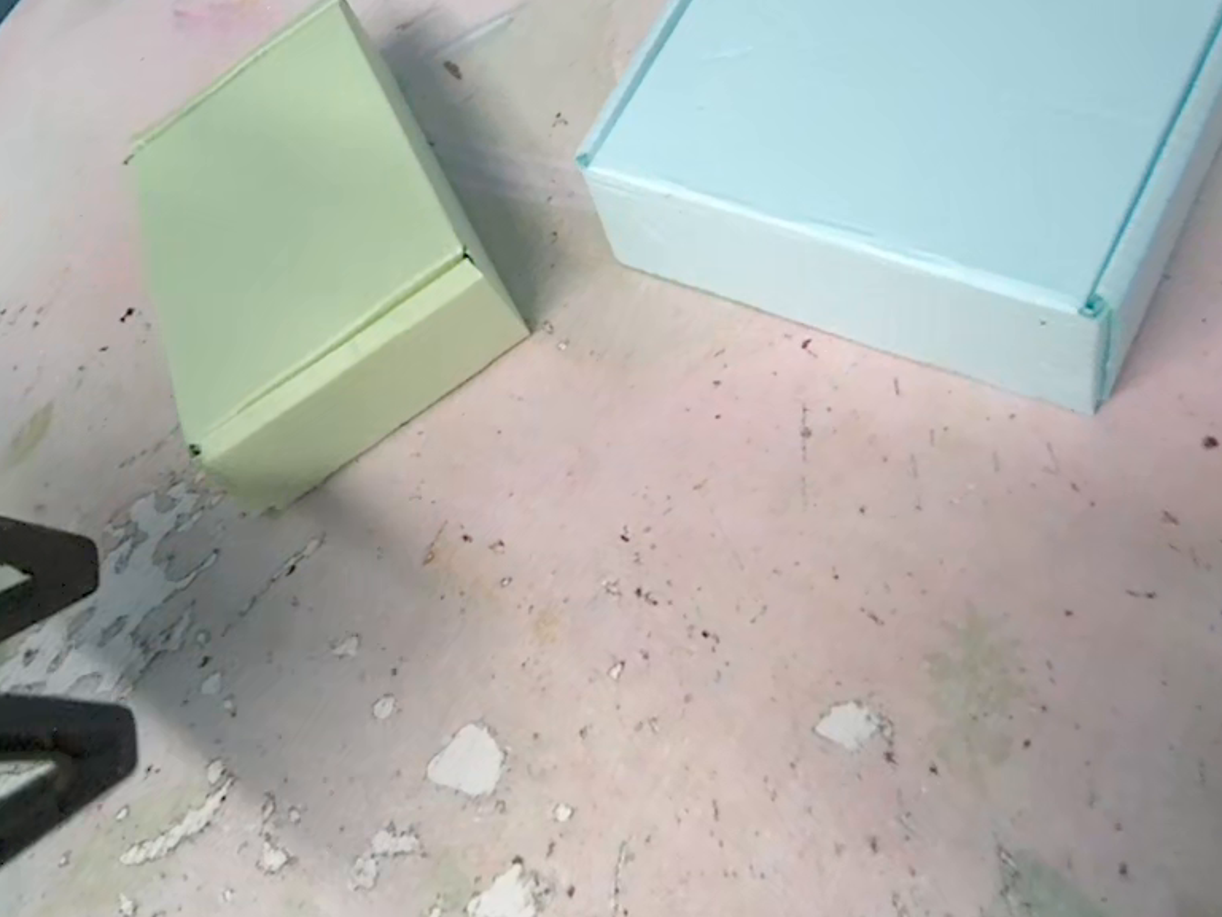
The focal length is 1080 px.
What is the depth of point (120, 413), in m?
0.41
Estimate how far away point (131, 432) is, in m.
0.41
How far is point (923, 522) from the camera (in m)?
0.27
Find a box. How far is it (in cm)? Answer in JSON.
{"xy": [909, 136], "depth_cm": 27.8}
